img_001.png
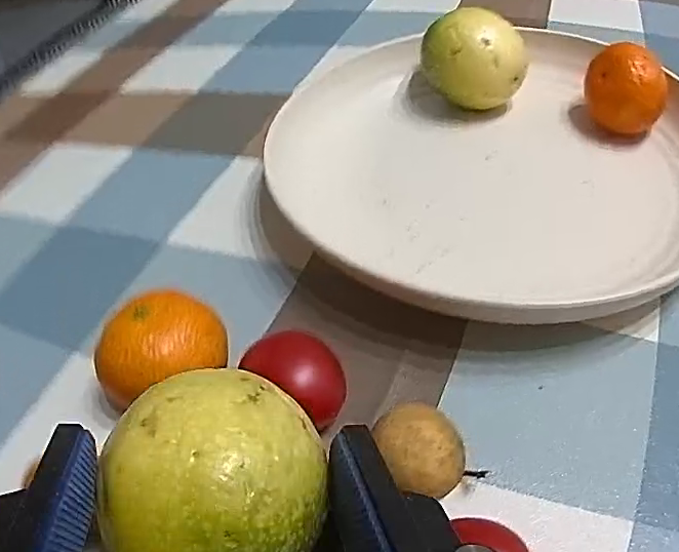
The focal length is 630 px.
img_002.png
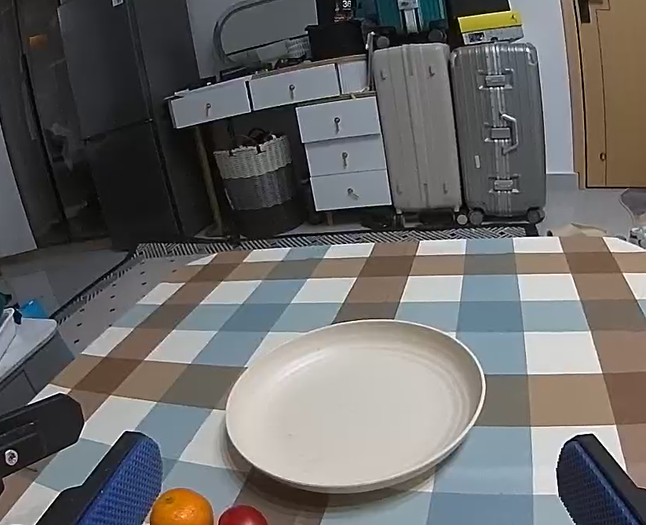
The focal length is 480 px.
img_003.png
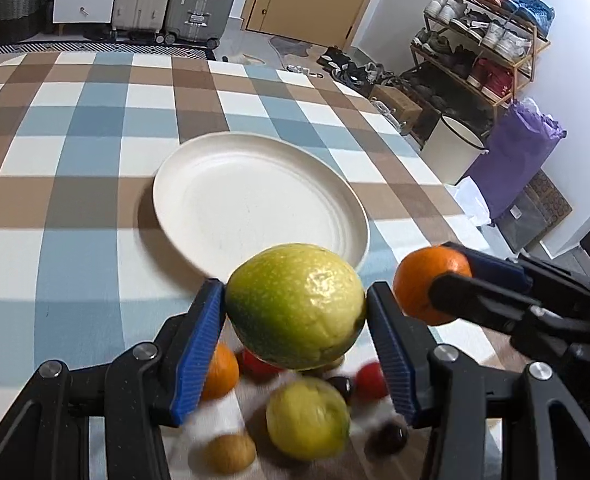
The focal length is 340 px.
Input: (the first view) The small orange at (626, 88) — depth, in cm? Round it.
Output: It's roughly 27 cm from the lens.
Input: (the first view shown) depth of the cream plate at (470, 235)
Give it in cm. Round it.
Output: That's 26 cm.
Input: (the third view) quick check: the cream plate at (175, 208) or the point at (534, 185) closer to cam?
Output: Should be the cream plate at (175, 208).
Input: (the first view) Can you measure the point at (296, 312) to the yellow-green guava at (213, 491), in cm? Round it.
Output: Close to 15 cm.
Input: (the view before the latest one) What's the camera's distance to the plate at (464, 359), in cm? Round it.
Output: Maybe 41 cm.
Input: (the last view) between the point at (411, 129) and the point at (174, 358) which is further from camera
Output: The point at (411, 129) lies farther out.
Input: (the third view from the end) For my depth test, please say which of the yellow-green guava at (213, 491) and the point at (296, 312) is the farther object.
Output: The farther one is the point at (296, 312).
